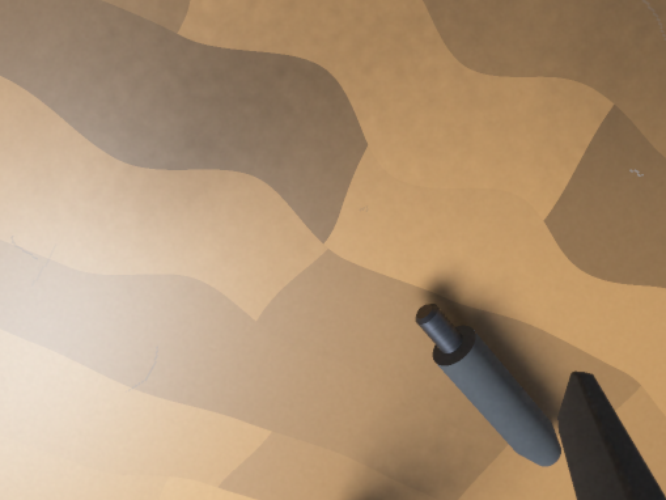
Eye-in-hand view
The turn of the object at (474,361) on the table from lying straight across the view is 52°.
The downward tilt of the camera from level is 63°.
